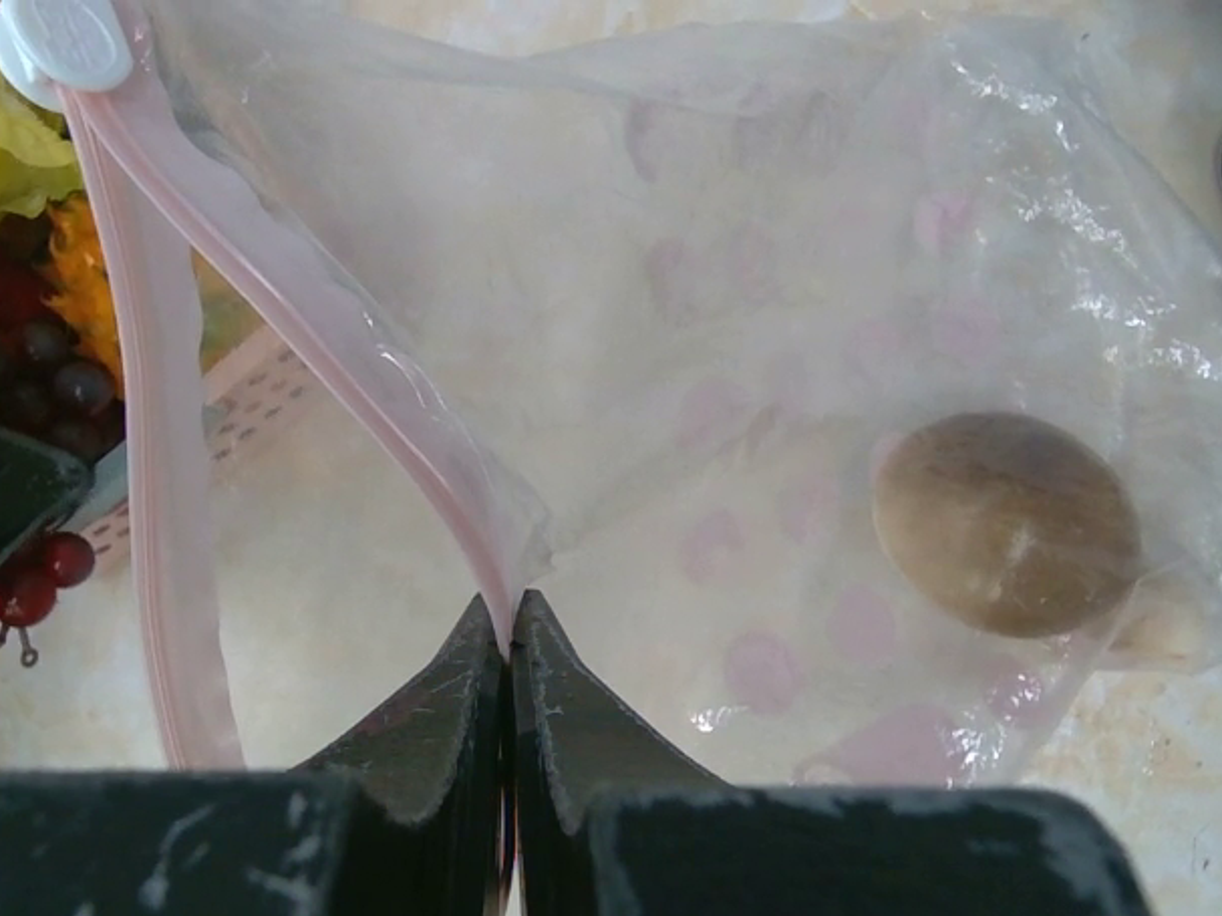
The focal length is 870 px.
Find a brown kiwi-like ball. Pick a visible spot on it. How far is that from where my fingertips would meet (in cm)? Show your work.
Where the fingertips would meet: pixel (510, 609), depth: about 14.9 cm
Brown kiwi-like ball: pixel (1005, 518), depth: about 31.2 cm
Forward = object depth - fingertip depth = 31.2 - 14.9 = 16.3 cm
Right of the fingertips: about 17.4 cm
Down from the fingertips: about -1.0 cm
Distance = sqrt(forward^2 + right^2 + down^2) = sqrt(16.3^2 + 17.4^2 + (-1.0)^2) = 23.9 cm
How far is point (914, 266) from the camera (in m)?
0.332
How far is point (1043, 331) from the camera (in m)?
0.316
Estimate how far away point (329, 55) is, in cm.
39.9
